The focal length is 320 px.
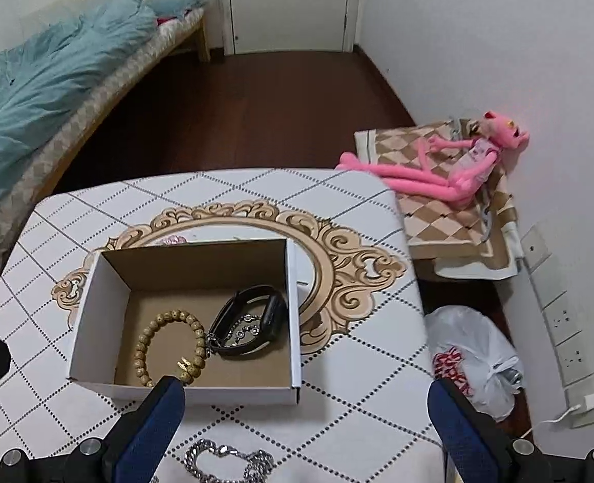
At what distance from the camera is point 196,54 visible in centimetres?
202.2

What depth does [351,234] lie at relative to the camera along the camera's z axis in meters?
0.349

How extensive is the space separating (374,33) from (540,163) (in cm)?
157.1

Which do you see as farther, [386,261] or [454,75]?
[454,75]

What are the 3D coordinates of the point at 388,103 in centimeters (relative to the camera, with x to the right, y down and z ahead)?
(46.6, -74.3, 150.5)

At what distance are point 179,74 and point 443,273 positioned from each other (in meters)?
2.061

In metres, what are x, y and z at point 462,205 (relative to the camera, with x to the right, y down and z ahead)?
(0.413, -0.105, 0.717)

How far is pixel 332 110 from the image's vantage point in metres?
1.424

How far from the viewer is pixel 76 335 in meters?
0.198

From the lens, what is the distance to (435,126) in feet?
2.754

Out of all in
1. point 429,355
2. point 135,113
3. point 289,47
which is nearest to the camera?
point 429,355

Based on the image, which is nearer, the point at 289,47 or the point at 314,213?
the point at 314,213

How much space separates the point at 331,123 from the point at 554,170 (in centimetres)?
100.0

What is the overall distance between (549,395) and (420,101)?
1153mm

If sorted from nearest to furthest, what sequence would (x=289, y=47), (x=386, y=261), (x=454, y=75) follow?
1. (x=386, y=261)
2. (x=454, y=75)
3. (x=289, y=47)

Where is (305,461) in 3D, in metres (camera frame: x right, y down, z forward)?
(0.006, 0.172, 0.205)

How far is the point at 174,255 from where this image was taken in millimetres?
262

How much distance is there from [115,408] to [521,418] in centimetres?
80.5

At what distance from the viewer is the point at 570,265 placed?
451 mm

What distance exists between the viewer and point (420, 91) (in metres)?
1.147

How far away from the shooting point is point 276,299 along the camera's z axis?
25.9 centimetres

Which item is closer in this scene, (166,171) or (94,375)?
(94,375)

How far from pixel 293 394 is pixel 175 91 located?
1901mm
